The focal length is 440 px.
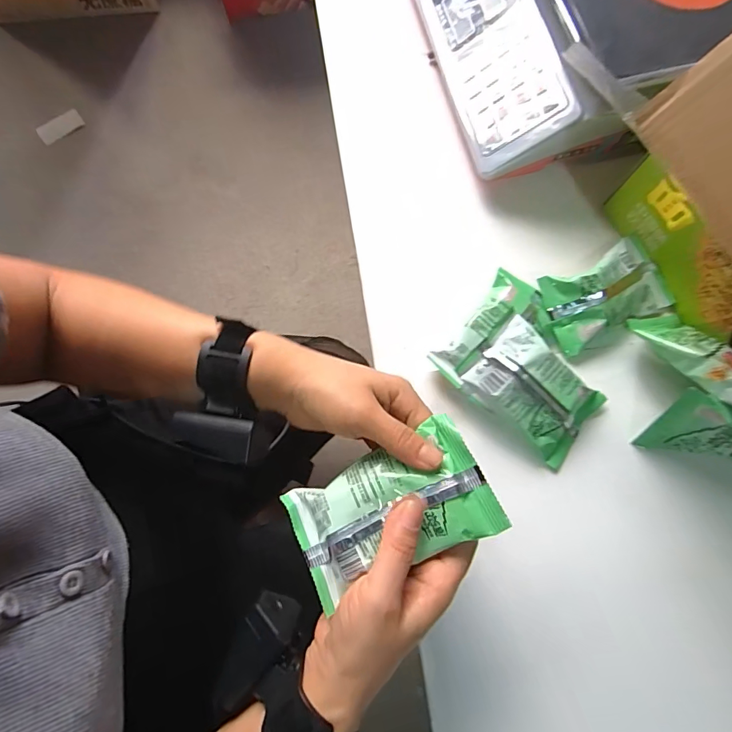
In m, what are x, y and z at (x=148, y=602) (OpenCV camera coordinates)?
(-0.160, 0.175, 0.322)

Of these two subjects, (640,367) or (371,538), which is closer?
(371,538)

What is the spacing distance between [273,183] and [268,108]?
207 millimetres

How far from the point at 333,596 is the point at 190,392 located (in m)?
0.173

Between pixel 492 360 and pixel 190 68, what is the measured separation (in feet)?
3.609

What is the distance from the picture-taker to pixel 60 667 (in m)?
0.195

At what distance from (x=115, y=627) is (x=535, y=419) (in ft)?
1.123

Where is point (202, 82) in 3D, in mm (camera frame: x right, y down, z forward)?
(-393, -679, 1047)

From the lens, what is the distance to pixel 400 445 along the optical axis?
0.901 feet

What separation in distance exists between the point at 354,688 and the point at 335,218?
87.2cm

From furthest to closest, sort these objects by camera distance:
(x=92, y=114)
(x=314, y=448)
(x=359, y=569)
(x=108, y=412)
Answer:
(x=92, y=114) → (x=314, y=448) → (x=108, y=412) → (x=359, y=569)

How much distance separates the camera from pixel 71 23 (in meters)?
1.077

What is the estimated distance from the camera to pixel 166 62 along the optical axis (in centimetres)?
103.5

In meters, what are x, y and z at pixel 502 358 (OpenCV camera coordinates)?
(0.124, -0.007, 0.395)

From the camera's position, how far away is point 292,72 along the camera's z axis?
1045 millimetres

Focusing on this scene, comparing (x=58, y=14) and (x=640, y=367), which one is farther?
(x=58, y=14)

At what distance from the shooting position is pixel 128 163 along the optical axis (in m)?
1.010

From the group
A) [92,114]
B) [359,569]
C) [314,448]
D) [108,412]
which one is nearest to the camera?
[359,569]

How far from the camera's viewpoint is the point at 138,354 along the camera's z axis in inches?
11.85

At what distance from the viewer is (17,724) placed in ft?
0.571

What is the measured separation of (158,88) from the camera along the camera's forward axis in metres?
1.025

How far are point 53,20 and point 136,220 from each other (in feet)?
1.840

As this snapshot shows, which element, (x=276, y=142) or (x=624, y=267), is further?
(x=276, y=142)
